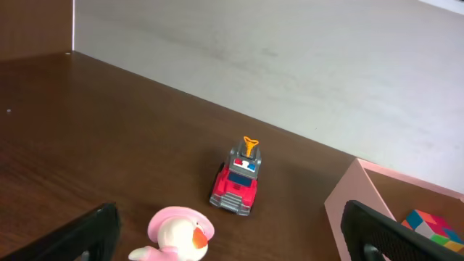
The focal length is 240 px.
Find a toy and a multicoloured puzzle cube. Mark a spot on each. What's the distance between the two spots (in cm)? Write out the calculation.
Toy: pixel (233, 194), depth ~ 30.8 cm
Multicoloured puzzle cube: pixel (428, 224), depth ~ 35.8 cm
Difference across the image ~ 30.6 cm
Depth difference = 35.8 - 30.8 = 5.0 cm
Distance = sqrt(difference across the image**2 + depth difference**2) = sqrt(30.6**2 + 5.0**2) = 31.0 cm
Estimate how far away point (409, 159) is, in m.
0.60
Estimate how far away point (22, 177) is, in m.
0.28
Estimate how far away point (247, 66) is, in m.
0.58
